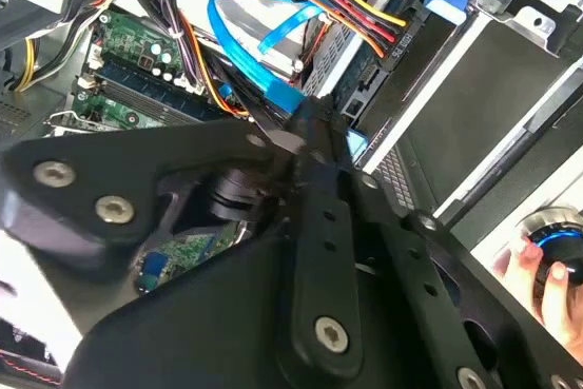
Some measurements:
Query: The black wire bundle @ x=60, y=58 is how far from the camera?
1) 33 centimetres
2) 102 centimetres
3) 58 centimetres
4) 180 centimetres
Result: 1
